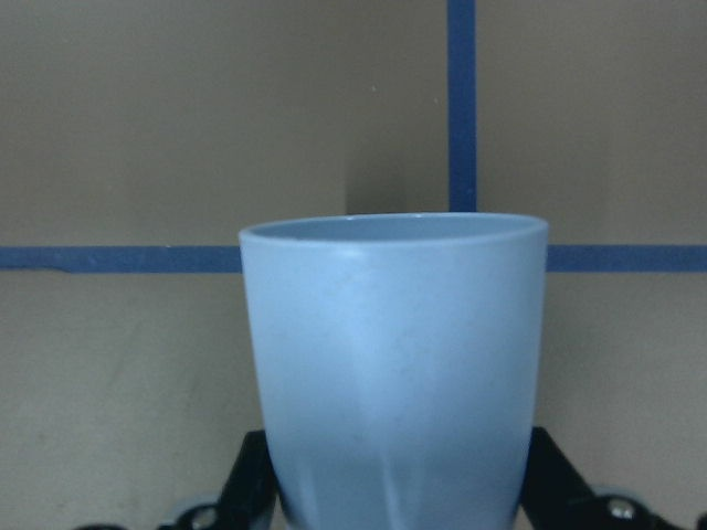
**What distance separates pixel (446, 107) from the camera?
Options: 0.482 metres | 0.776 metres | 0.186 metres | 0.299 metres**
0.186 metres

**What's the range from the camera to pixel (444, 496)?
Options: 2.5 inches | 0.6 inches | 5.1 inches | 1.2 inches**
5.1 inches

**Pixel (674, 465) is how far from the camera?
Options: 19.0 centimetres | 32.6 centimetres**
19.0 centimetres

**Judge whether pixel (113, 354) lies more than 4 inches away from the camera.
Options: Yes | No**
Yes

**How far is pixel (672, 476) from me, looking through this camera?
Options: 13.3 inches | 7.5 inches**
7.5 inches

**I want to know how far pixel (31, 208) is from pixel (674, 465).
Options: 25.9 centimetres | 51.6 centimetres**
25.9 centimetres

